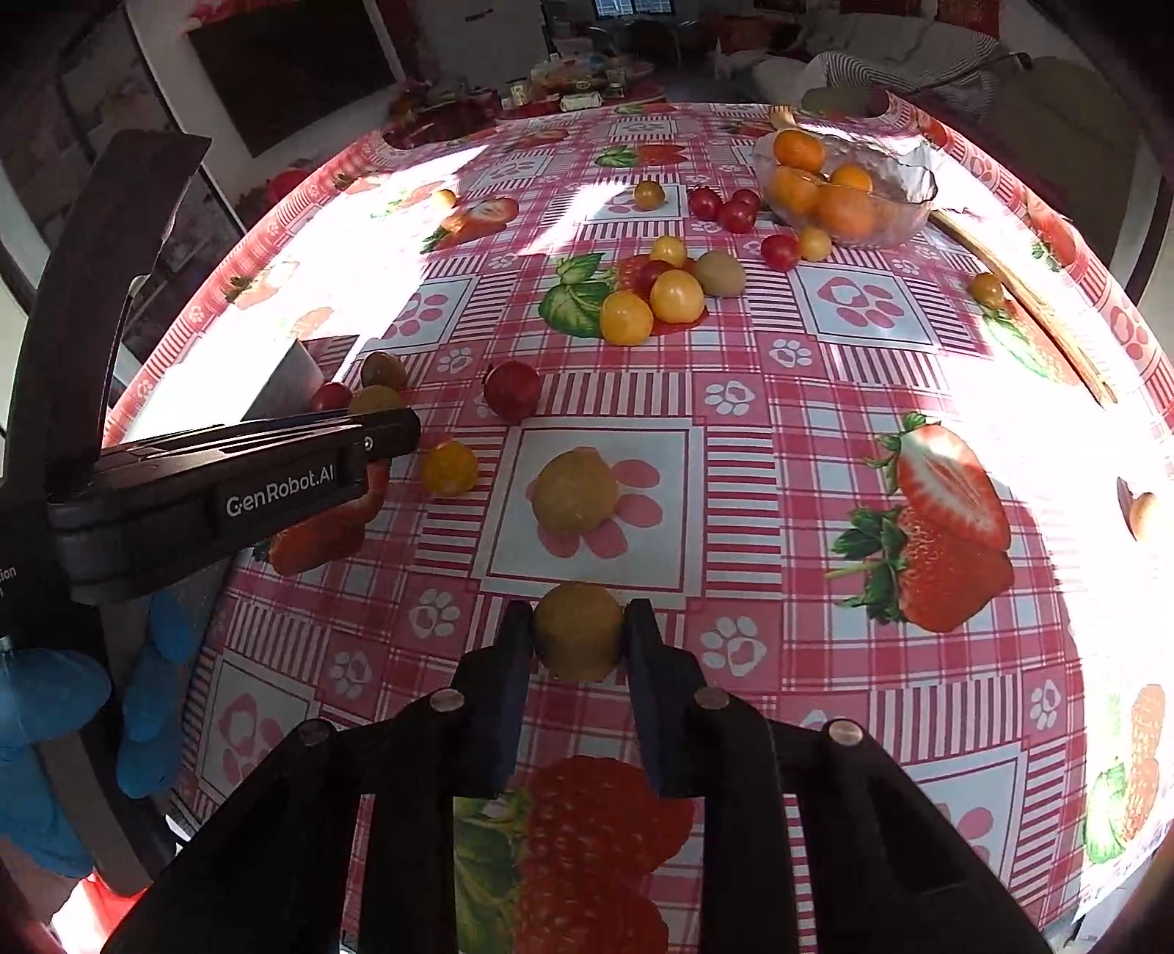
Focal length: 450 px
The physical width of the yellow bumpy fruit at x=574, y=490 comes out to three centimetres.
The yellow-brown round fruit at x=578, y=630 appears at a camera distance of eleven centimetres.
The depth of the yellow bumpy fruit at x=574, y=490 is fourteen centimetres.
